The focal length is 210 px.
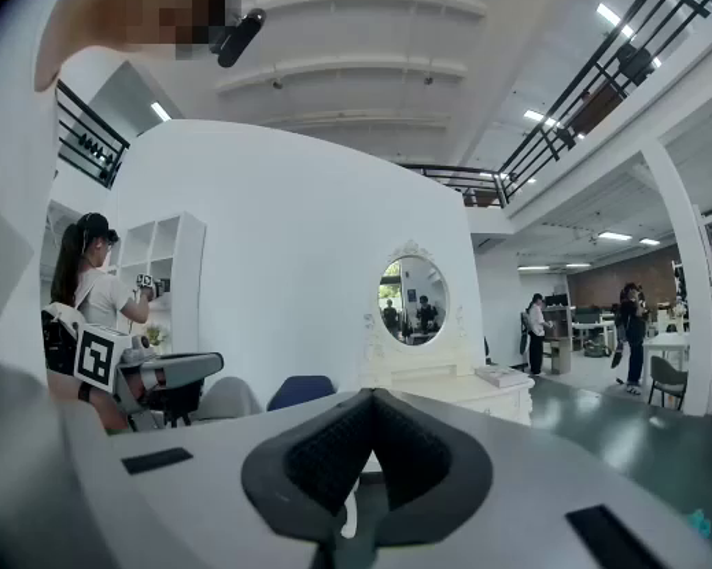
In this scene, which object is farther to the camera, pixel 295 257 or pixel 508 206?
pixel 508 206

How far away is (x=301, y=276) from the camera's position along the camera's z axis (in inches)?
50.83

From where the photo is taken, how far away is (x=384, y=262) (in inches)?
49.98

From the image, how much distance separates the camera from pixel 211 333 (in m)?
1.263

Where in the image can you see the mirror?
(409, 299)

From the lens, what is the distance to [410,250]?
1.254 meters

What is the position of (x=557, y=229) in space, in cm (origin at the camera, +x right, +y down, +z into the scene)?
(371.2, -105.0, 276.3)

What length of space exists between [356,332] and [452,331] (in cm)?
59.7

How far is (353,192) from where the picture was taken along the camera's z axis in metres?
1.370

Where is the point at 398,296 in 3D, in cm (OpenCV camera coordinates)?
(26.4, 7.7, 126.0)

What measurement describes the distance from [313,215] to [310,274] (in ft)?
1.337

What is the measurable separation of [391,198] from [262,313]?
1154mm

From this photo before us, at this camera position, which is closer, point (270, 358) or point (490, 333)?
point (270, 358)

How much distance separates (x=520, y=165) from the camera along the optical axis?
8.443 feet

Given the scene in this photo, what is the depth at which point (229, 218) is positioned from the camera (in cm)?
139.0

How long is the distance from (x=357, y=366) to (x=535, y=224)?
11.038 feet

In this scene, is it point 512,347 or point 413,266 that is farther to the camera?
point 512,347

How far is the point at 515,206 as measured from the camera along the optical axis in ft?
8.730
